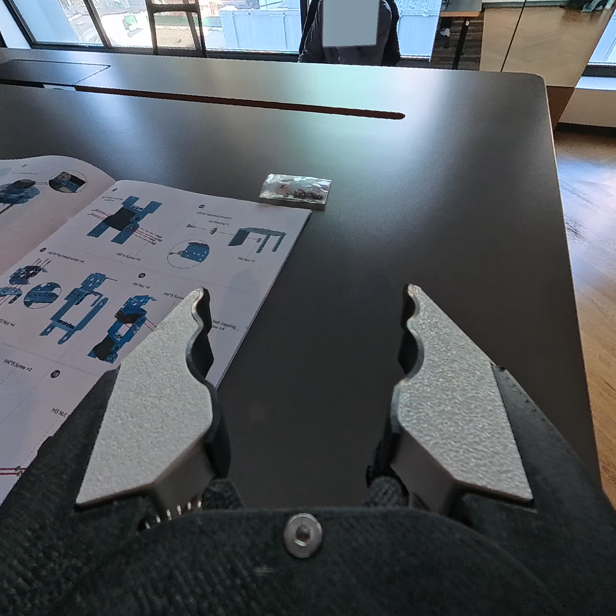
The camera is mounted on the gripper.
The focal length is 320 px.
How much distance separates the camera from the table located at (401, 261)?
A) 23.5cm
B) 12.0cm
A) 23.5cm
please estimate depth for the spot at (508, 232)
A) 54.5cm
B) 16.6cm
C) 36.7cm
D) 24.7cm
D) 24.7cm
How far off is the spot at (590, 194) from whoever took this picture?
A) 103.6cm
B) 211.7cm
B) 211.7cm
Is the spot at (587, 40) nearer to the camera than the spot at (141, 163), or the other way round?
A) the spot at (587, 40)
B) the spot at (141, 163)
B) the spot at (141, 163)
